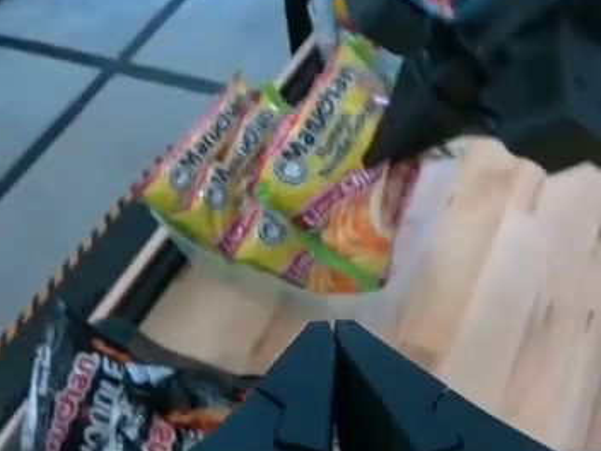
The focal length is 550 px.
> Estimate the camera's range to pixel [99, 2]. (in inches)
approximately 91.7 in
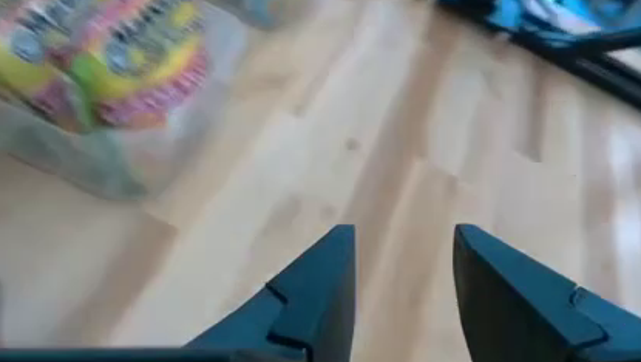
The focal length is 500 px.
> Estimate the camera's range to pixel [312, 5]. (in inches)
approximately 22.4 in
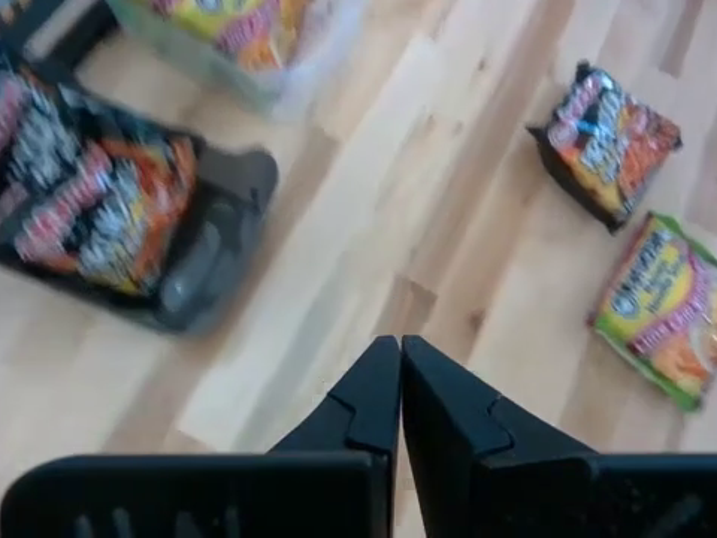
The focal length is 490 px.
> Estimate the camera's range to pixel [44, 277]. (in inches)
approximately 11.7 in
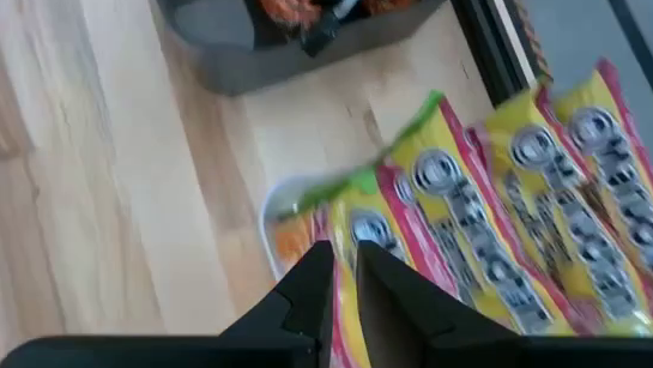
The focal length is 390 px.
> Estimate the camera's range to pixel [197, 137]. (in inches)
approximately 10.1 in
